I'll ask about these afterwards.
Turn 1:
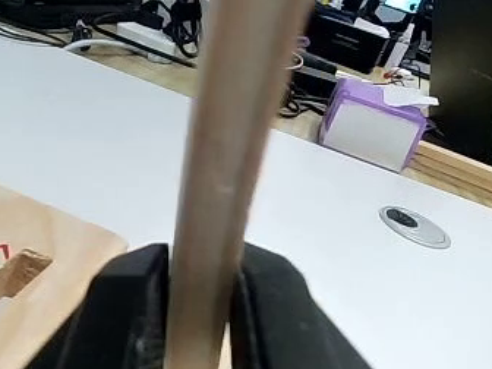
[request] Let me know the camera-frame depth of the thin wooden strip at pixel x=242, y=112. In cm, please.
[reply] 7.2
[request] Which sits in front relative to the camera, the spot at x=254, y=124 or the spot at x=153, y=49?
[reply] spot at x=254, y=124
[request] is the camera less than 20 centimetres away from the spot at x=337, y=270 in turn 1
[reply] no
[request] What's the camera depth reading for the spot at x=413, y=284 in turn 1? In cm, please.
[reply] 29.5
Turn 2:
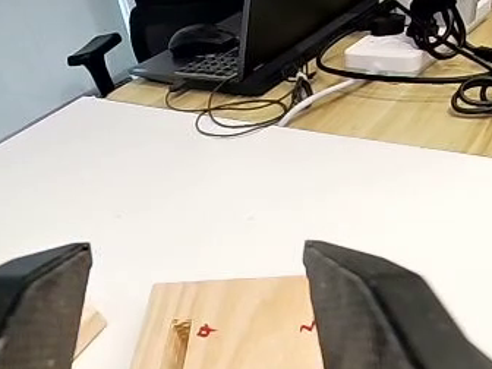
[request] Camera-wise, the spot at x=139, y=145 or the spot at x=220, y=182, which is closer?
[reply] spot at x=220, y=182
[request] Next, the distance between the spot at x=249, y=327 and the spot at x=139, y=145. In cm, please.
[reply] 31.5
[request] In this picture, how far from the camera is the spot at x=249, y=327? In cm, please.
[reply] 23.6
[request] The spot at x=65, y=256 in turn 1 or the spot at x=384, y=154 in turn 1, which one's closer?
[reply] spot at x=65, y=256 in turn 1
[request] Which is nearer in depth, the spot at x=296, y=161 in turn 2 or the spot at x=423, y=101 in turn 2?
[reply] spot at x=296, y=161 in turn 2
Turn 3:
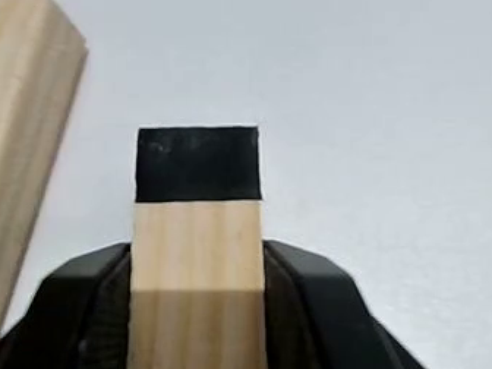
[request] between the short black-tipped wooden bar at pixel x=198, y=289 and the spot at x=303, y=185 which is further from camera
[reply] spot at x=303, y=185
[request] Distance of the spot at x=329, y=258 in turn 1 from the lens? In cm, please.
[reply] 28.9
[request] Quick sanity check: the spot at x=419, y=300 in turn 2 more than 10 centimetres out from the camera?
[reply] no
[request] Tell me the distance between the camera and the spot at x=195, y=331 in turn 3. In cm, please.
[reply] 8.4
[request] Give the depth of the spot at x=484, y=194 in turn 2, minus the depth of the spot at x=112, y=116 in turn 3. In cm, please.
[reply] 21.1
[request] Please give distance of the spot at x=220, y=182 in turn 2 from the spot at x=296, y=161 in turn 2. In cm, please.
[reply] 7.2
